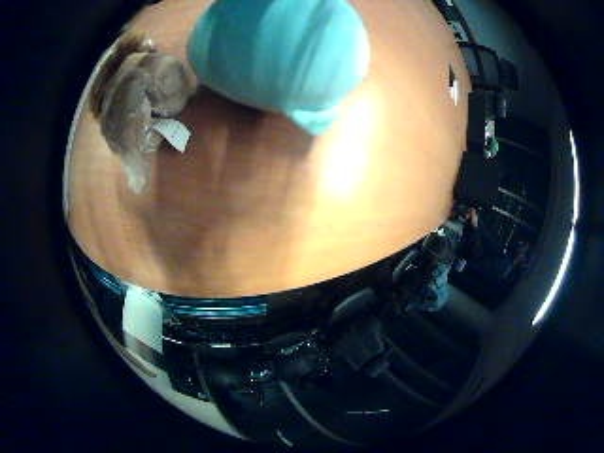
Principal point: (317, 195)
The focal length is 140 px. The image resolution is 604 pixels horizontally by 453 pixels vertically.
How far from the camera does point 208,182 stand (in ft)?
0.376

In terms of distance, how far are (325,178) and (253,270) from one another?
0.545ft

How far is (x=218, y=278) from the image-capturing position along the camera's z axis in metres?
0.150

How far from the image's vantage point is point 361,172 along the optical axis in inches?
8.19

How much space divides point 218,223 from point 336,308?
1.274 meters

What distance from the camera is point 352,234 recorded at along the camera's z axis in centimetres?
25.3

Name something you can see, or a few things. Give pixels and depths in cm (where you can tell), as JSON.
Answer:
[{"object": "table", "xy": [282, 206], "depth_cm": 16.4}, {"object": "teal plush toy", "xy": [282, 51]}]

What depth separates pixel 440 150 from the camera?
0.360m

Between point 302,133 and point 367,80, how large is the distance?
0.407ft

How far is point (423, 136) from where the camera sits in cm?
27.5

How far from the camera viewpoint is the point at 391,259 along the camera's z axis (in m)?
1.757

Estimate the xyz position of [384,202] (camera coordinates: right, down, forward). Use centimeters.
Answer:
(13.1, 2.1, 26.9)

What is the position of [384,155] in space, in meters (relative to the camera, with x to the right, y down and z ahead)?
(0.110, -0.063, 0.221)

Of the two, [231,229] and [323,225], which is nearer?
[231,229]

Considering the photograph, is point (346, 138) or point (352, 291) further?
point (352, 291)

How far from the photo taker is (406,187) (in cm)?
30.1

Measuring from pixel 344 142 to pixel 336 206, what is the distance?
0.302 feet

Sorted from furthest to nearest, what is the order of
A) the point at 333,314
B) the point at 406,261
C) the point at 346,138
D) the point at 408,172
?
the point at 406,261 → the point at 333,314 → the point at 408,172 → the point at 346,138
